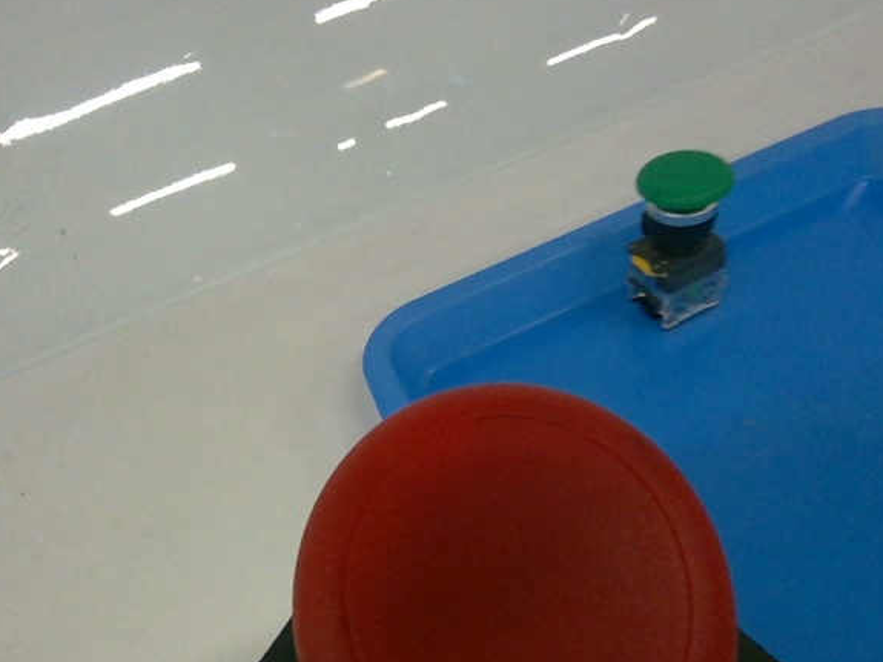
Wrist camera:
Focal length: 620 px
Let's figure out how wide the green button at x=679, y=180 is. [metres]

0.04

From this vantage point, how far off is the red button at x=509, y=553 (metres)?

0.06

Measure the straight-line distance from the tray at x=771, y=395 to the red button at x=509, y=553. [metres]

0.25

